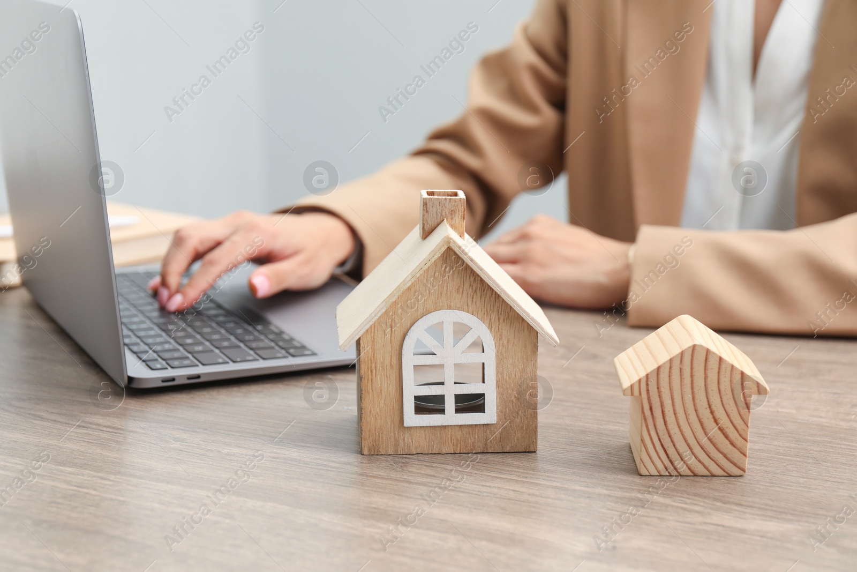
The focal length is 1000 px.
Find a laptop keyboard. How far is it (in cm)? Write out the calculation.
Location: (196, 332)
Edge pixels: (121, 317), (315, 354)
Size in pixels = √((315 - 121)² + (354 - 317)²) = 197 px
True size ≈ 15.7 cm
Distance = focal length × true size / size in pixels = 1000 × 15.7 / 197 = 79.7 cm
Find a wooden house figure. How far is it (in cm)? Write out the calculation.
Location: (444, 344)
Edge pixels: (426, 190), (457, 450)
Size in pixels = √((457 - 426)² + (450 - 190)²) = 262 px
True size ≈ 15.9 cm
Distance = focal length × true size / size in pixels = 1000 × 15.9 / 262 = 60.7 cm
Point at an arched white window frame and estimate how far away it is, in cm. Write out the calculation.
Location: (448, 364)
Edge pixels: (448, 310), (450, 424)
Size in pixels = √((450 - 448)² + (424 - 310)²) = 114 px
True size ≈ 7.0 cm
Distance = focal length × true size / size in pixels = 1000 × 7.0 / 114 = 61.4 cm
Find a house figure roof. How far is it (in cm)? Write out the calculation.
Location: (420, 257)
Edge pixels: (339, 304), (494, 261)
Size in pixels = √((494 - 339)² + (304 - 261)²) = 161 px
True size ≈ 9.8 cm
Distance = focal length × true size / size in pixels = 1000 × 9.8 / 161 = 60.9 cm
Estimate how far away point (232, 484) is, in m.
0.575
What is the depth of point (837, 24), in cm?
103.8
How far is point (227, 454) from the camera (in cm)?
61.1
